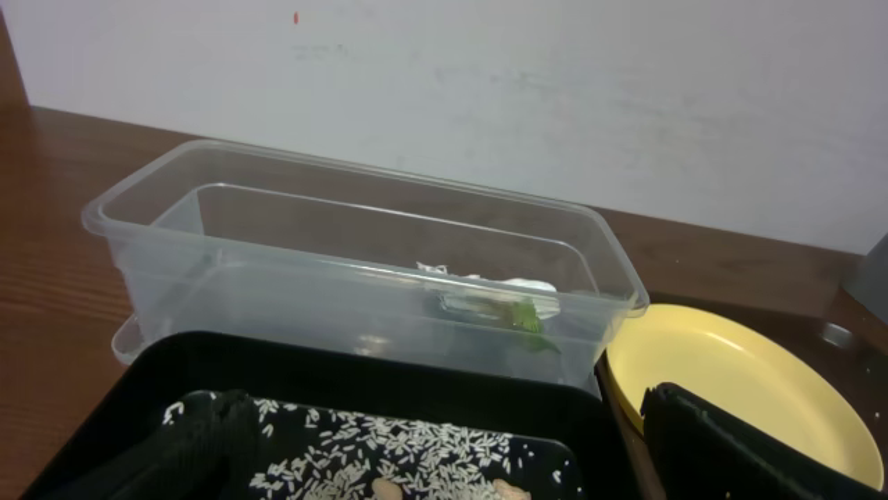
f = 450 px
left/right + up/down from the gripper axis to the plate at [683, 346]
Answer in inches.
8.0 in right; 6.7 in down
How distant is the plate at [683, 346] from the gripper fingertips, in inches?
roughly 14.1 in
